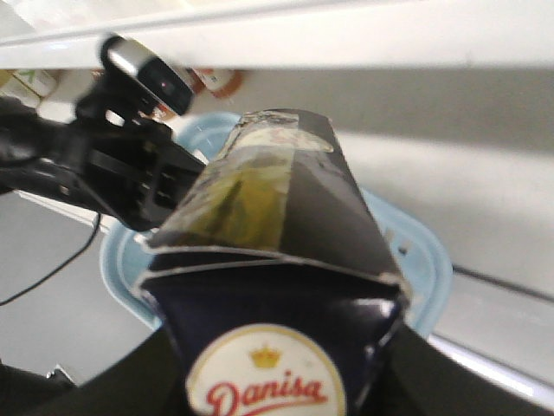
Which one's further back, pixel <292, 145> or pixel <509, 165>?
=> That would be pixel <509, 165>.
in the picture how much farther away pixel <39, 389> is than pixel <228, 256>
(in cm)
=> Something like 44.4 cm.
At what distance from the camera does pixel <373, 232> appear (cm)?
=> I'd estimate 8.3 cm.
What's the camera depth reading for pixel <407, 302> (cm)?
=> 6.6 cm.
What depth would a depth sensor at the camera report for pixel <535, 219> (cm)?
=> Roughly 39.1 cm from the viewpoint.
